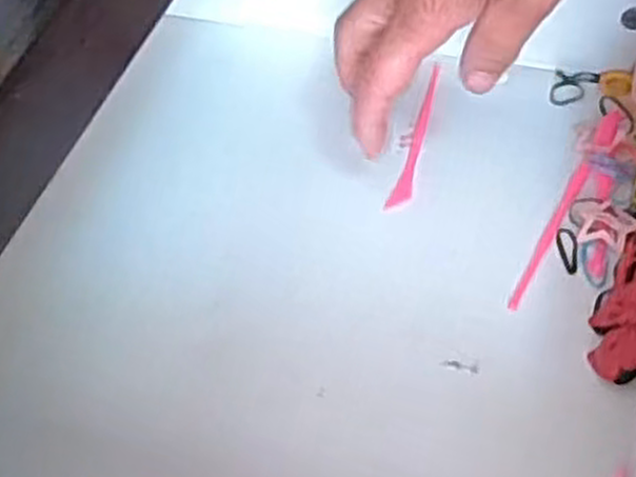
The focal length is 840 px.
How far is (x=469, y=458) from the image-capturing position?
32.6 centimetres

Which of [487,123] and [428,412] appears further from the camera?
[487,123]

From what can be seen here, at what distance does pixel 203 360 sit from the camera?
0.35 metres

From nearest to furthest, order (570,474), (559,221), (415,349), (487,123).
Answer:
(570,474) < (415,349) < (559,221) < (487,123)

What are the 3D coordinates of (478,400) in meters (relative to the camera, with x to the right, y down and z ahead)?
(0.064, 0.065, 0.338)

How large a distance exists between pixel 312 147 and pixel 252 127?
34mm

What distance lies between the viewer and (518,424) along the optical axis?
331mm

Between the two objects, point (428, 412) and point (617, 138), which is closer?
point (428, 412)

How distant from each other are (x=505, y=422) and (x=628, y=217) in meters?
0.12

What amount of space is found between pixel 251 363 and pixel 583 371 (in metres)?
0.14

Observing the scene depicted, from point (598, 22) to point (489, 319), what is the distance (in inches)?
6.99

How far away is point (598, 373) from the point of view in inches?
13.27

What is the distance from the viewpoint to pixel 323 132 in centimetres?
44.0

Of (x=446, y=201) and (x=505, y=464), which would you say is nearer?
(x=505, y=464)

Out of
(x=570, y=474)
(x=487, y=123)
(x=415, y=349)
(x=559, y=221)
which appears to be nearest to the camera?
(x=570, y=474)

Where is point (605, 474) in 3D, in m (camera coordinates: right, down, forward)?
(0.108, 0.088, 0.317)

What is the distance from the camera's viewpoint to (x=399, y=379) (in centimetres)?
34.6

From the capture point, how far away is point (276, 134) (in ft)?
1.44

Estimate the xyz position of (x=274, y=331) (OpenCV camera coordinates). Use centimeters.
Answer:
(-1.9, 4.0, 36.1)

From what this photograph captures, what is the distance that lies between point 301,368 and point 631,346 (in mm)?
130

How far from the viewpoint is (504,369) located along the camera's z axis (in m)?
0.34

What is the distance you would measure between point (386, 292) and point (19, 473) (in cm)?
16.6

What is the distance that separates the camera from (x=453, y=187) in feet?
1.34
